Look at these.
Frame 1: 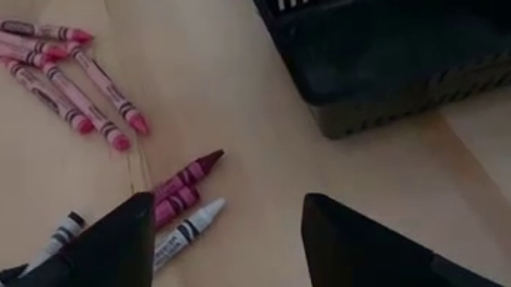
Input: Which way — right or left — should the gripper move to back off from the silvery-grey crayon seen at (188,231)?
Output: right
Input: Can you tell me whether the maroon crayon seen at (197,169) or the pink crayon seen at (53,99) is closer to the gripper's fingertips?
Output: maroon crayon
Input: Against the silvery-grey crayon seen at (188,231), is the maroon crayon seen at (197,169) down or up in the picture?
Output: up
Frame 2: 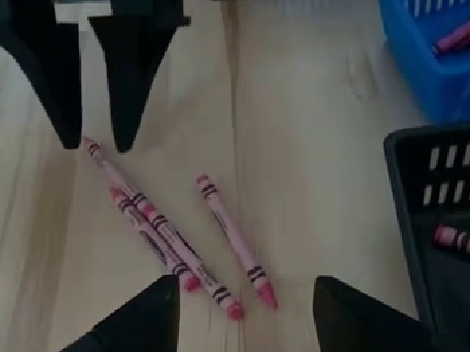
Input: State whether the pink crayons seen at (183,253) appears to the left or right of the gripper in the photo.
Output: left
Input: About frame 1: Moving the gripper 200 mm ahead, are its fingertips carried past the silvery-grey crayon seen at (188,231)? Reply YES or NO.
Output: YES
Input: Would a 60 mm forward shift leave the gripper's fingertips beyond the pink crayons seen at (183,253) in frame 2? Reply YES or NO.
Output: NO
